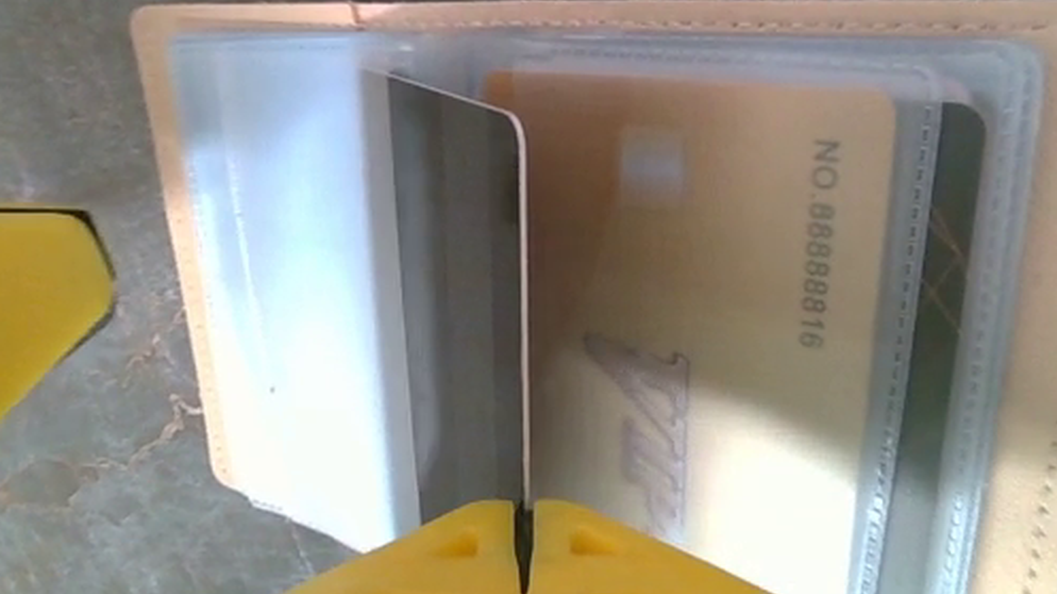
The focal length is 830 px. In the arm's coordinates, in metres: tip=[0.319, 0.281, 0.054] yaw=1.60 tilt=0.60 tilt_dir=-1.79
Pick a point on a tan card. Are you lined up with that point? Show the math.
Tan card: at (707, 216)
Going straight down, the gripper lands at: (642, 431)
Offset right in the picture ≈ 0.007 m
Offset up in the picture ≈ 0.032 m
Picture right, in the arm's axes = (cos(yaw), sin(yaw)) = (cos(1.60), sin(1.60)) = (-0.029, 1.000)
Picture up, in the arm's axes = (-sin(yaw), cos(yaw)) = (-1.000, -0.029)
Move = offset right × picture right + offset up × picture up = 0.007 × (-0.029, 1.000) + 0.032 × (-1.000, -0.029) = (-0.032, 0.006) m
Target = tip + move = (0.319, 0.281) + (-0.032, 0.006) = (0.287, 0.287) m
Length of the move = √((-0.032)² + 0.006²) = 0.033 m
Lined up (within 0.02 m)? 0.033 ≥ 0.02, so no
